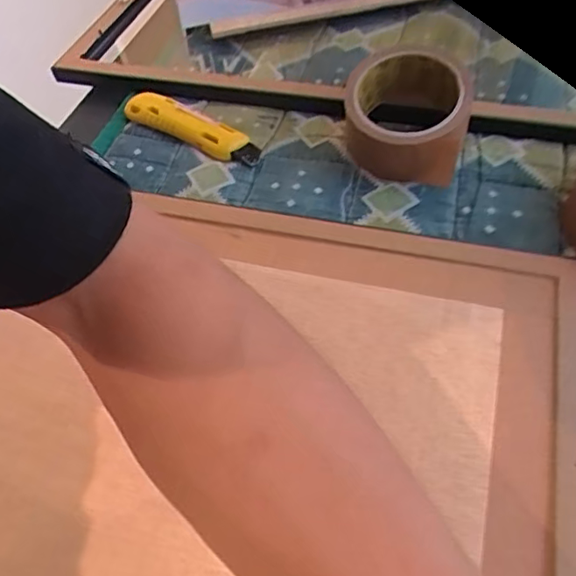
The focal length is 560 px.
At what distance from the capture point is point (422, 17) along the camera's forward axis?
575mm

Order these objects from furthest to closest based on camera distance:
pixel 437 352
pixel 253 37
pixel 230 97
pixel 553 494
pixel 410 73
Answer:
pixel 253 37
pixel 230 97
pixel 410 73
pixel 437 352
pixel 553 494

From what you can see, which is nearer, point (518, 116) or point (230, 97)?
point (518, 116)

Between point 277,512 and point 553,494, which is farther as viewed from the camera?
point 553,494

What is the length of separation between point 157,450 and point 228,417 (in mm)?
30

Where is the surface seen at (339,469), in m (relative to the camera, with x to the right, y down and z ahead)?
(0.015, 0.053, 0.162)

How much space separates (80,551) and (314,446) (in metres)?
0.186

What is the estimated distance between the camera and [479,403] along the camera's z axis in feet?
1.025

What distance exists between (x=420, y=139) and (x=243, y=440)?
0.304 meters

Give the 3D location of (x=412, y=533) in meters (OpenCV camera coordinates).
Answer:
(0.035, 0.068, 0.155)

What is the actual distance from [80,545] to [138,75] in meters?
0.413

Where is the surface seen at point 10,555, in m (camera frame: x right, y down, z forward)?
(-0.144, 0.138, 0.288)

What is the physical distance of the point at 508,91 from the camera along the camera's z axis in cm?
48.2

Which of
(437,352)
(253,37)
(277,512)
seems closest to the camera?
(277,512)

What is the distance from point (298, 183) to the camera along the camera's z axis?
447mm

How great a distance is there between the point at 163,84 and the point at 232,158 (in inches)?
4.58

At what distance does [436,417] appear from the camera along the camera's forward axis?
310mm

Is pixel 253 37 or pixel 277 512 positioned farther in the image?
pixel 253 37

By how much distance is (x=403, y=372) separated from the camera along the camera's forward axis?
0.328 m

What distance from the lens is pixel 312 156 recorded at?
18.73 inches

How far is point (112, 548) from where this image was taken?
0.282 metres

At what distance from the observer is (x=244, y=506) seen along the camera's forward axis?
0.161 meters
